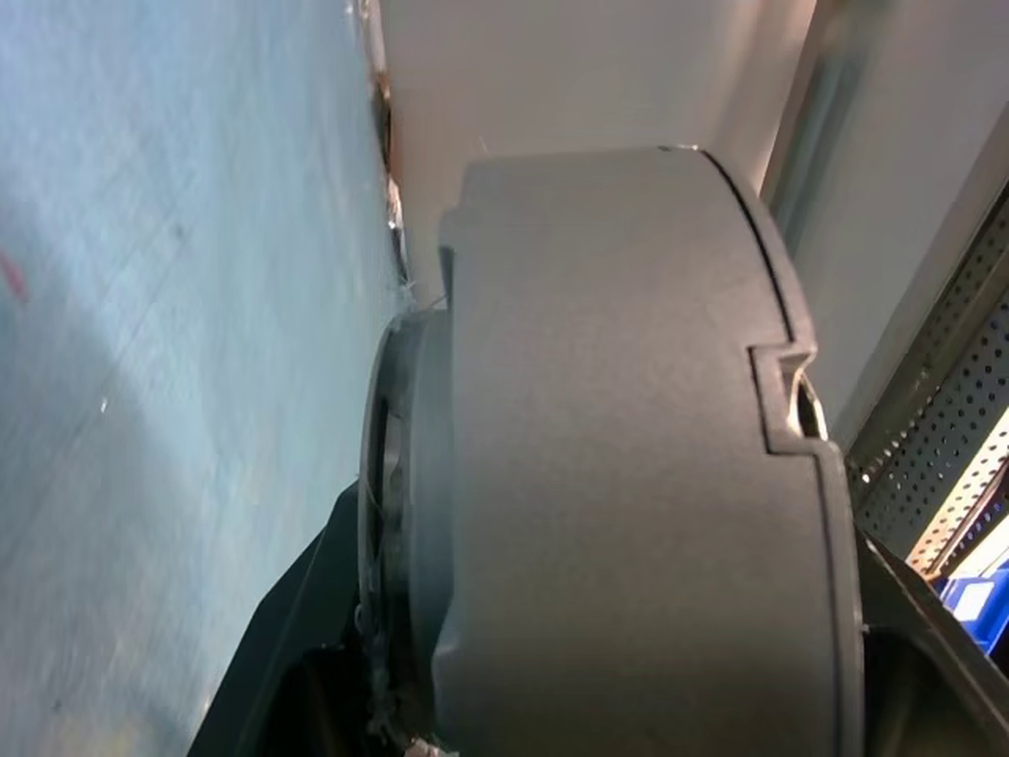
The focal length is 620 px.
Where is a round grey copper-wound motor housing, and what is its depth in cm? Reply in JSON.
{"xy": [607, 540], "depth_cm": 5.9}
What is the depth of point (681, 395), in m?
0.061
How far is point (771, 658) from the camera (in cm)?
5.7
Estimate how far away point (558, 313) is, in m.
0.063
